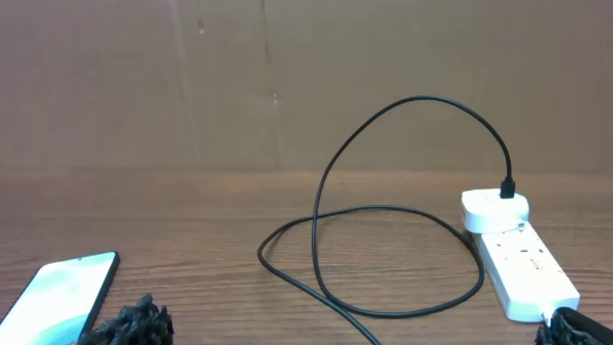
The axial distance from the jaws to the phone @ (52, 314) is 19 cm.
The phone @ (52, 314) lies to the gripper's left.
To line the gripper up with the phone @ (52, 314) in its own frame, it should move 28 cm left and 18 cm down.
